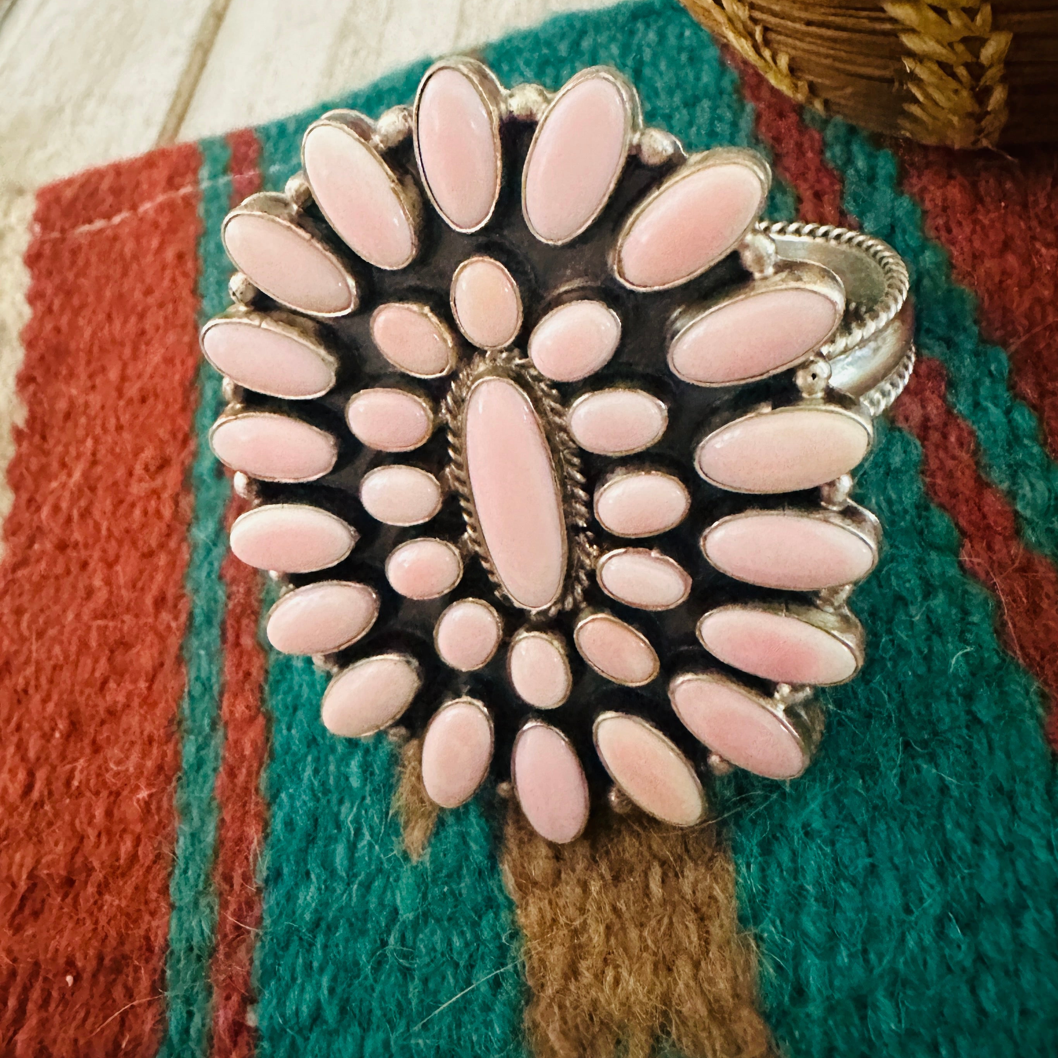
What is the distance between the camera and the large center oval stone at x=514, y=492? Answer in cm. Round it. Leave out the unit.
19

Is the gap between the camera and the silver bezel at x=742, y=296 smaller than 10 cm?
nope

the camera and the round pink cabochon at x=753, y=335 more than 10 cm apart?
yep

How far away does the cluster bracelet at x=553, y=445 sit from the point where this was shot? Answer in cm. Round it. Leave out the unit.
19

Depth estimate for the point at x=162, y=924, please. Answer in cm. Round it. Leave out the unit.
22

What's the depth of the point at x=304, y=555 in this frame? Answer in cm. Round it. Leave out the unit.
21

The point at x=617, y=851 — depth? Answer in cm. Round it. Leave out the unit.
21

